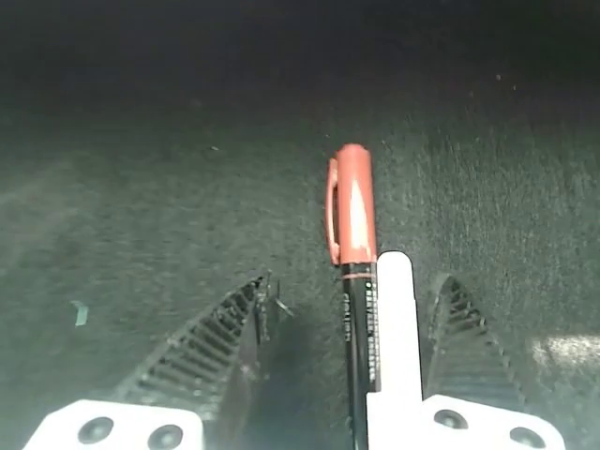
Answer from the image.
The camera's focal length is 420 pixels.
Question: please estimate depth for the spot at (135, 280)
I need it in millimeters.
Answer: About 151mm from the camera.

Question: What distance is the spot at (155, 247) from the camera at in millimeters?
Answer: It's about 154mm away.

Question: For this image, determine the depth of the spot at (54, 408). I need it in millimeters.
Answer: Around 138mm.

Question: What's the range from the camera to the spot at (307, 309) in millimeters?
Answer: It's roughly 149mm from the lens.

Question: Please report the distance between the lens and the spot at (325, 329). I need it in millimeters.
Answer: Estimated at 147mm.

